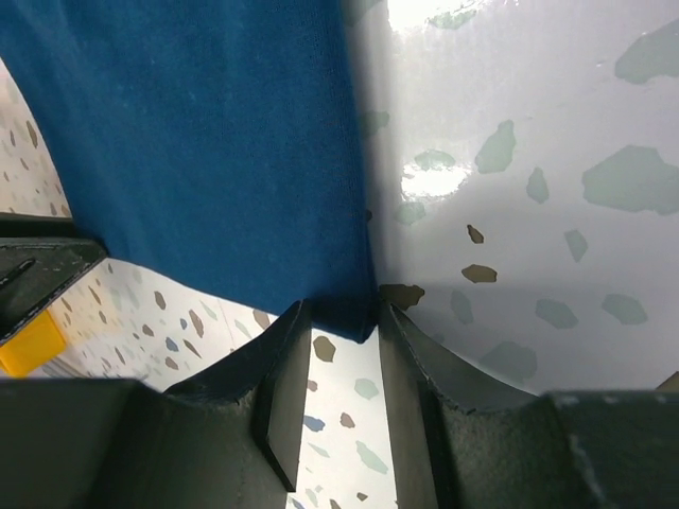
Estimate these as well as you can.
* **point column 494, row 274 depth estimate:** 11.8 centimetres
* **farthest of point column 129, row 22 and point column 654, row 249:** point column 129, row 22
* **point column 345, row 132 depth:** 12.2 centimetres
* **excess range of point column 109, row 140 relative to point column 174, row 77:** 5.1 centimetres
